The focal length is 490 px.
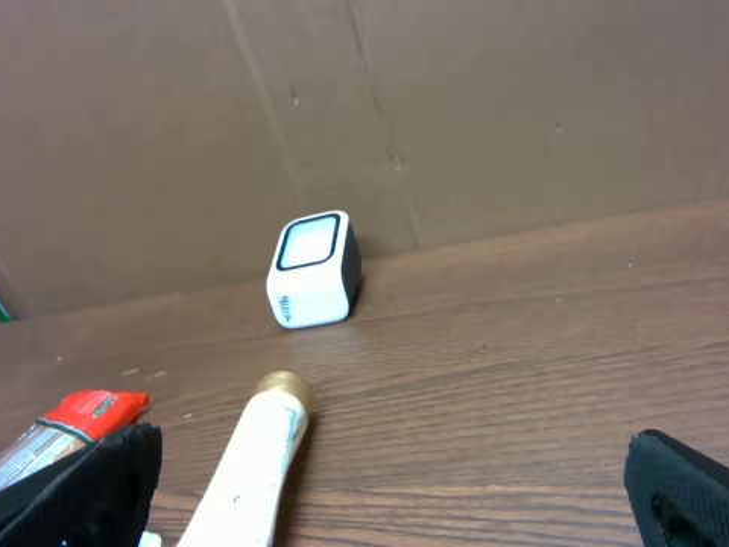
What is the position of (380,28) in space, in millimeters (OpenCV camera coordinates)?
(19, -279, 558)

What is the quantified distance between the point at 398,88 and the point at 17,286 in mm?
828

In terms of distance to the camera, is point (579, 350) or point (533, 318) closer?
point (579, 350)

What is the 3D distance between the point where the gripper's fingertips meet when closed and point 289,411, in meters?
0.285

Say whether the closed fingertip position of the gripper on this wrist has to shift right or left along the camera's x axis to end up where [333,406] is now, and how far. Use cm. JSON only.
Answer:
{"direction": "left", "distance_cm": 3.1}

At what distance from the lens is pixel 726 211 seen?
1.633 feet

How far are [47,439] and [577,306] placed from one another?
48.5cm

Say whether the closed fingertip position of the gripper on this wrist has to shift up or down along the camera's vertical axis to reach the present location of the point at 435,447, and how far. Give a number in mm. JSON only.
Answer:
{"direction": "down", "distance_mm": 87}

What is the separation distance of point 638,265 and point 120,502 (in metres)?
0.489

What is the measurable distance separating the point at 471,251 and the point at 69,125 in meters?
0.613

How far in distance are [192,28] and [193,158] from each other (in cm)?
17.1

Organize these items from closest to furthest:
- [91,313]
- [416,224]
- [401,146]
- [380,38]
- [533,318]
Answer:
[533,318]
[380,38]
[401,146]
[416,224]
[91,313]

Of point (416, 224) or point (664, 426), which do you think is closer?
point (664, 426)

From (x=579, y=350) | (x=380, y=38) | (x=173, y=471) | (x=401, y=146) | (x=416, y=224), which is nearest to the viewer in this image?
(x=579, y=350)

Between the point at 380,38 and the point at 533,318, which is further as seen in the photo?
the point at 380,38

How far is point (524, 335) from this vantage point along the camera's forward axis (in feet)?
1.383

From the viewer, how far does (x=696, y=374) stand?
32.0 centimetres

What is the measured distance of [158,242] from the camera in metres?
0.806

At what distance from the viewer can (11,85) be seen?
29.13 inches

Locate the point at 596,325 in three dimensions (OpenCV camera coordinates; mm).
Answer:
(194, 44, 401)

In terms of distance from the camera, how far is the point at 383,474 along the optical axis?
33.5 centimetres

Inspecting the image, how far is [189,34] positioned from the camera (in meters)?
0.623

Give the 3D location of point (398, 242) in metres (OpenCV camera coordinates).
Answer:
(0.048, -0.043, 0.682)

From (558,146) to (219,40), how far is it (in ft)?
1.420

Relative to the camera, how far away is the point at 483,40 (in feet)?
1.750

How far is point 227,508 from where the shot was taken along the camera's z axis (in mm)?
303

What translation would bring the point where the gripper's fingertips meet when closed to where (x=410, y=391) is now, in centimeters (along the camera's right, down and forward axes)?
(3.3, 6.2, 30.9)
